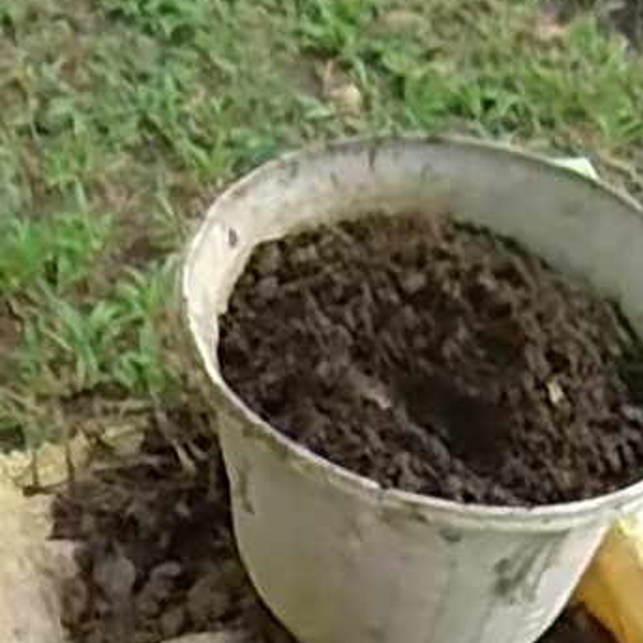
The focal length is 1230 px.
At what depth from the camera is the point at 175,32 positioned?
3.047ft

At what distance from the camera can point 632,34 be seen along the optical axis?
0.99m

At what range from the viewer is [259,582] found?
586 millimetres

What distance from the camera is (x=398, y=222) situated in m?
0.62

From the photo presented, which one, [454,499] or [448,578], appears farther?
[448,578]

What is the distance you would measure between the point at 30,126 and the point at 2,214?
0.09 m

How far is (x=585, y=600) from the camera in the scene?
0.67 meters

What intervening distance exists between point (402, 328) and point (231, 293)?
8.5 centimetres

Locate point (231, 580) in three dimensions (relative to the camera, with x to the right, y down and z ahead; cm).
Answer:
(-4.8, 13.6, 65.6)

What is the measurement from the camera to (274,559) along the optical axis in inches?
22.31

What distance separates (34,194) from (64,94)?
0.338 ft

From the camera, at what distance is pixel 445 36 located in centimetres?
96.0

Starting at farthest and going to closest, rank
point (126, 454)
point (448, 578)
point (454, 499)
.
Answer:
point (126, 454), point (448, 578), point (454, 499)

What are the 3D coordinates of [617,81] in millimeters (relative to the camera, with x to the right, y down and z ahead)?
(216, -177, 922)

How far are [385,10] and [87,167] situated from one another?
286 millimetres

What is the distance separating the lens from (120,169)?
82.7 cm

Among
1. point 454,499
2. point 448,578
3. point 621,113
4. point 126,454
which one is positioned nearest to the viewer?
point 454,499

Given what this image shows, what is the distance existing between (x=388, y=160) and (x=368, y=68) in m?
0.35

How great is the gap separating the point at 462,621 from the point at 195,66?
1.674ft

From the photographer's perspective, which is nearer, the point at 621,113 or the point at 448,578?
the point at 448,578

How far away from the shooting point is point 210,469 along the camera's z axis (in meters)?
0.66

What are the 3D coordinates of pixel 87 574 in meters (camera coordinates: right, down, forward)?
(-0.123, 0.132, 0.643)
